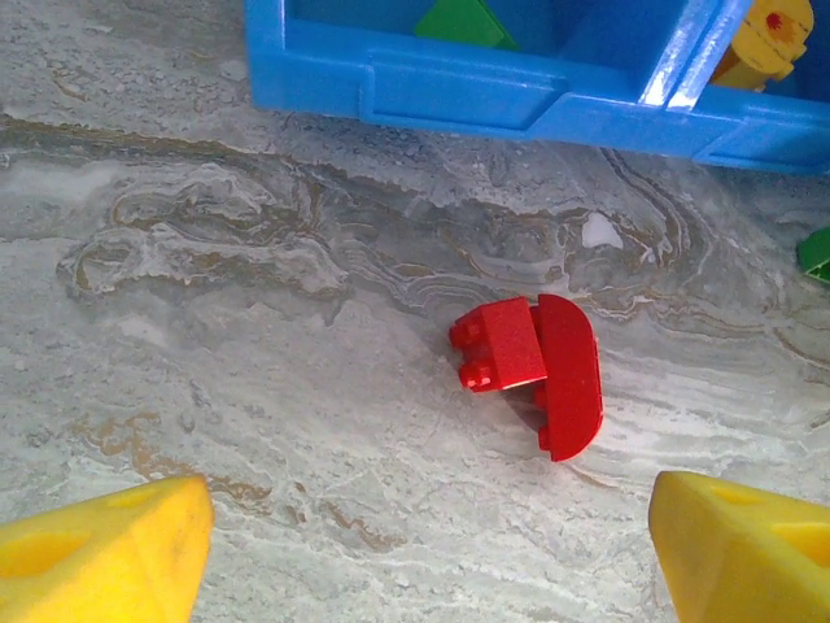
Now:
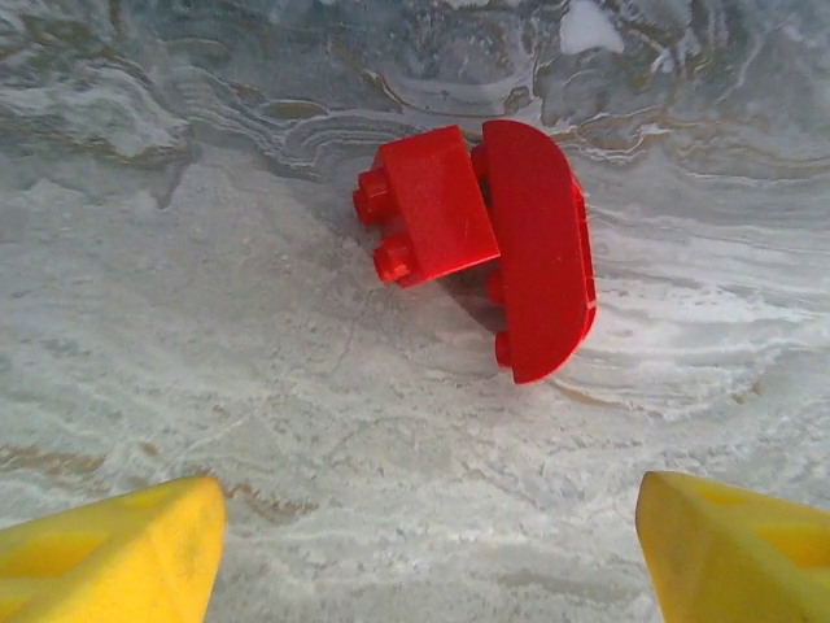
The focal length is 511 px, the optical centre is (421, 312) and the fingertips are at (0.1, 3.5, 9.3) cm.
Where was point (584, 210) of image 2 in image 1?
[596, 350]
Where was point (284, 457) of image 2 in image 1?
[387, 502]
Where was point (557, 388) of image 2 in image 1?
[573, 472]
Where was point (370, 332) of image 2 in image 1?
[451, 420]
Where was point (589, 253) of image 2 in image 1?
[599, 379]
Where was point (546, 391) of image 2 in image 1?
[566, 473]
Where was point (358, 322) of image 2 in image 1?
[444, 412]
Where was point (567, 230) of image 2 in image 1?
[588, 364]
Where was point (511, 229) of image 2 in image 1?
[554, 359]
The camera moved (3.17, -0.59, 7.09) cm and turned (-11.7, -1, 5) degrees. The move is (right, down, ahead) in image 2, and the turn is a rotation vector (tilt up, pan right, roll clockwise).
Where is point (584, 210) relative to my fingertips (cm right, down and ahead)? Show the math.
Same point in image 1: (596, 350)
Lens distortion: small
With the camera's turn undone = (596, 350) rotated by (11.7, 1, -5) degrees = (606, 229)
Parallax in x = 606 − 584 = 22 px
Pixels from centre = 606 − 421 = 185 px
Depth = (focal length × move right − pixels from centre × move ahead) / parallax = (511 × 3.17 − 185 × 7.09) / 22 = (1619.87 − 1311.65) / 22 = 308.22 / 22 = 14.0 cm
Right of the camera = (x − centre x) × depth / focal length = (584 − 421) × 14.0 / 511 = 4.5 cm
Down from the camera = (y − centre y) × depth / focal length = (210 − 312) × 14.0 / 511 = -2.8 cm
Offset = (right, down, depth) − fingertips = (4.5, -2.8, 14.0) − (0.1, 3.5, 9.3) = (4.4, -6.3, 4.7) cm
Between the fingers? no
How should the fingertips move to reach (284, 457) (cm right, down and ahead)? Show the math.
Same point in image 1: (387, 502)
Lens distortion: small
With the camera's turn undone = (387, 502) rotated by (11.7, 1, -5) degrees = (409, 392)
Parallax in x = 409 − 284 = 125 px
Pixels from centre = 409 − 421 = -12 px
Depth = (focal length × move right − pixels from centre × move ahead) / parallax = (511 × 3.17 − (-12) × 7.09) / 125 = (1619.87 − (-85.08)) / 125 = 1704.95 / 125 = 13.6 cm
Right of the camera = (x − centre x) × depth / focal length = (284 − 421) × 13.6 / 511 = -3.6 cm
Down from the camera = (y − centre y) × depth / focal length = (457 − 312) × 13.6 / 511 = 3.9 cm
Offset = (right, down, depth) − fingertips = (-3.6, 3.9, 13.6) − (0.1, 3.5, 9.3) = (-3.7, 0.4, 4.3) cm
Between the fingers? no
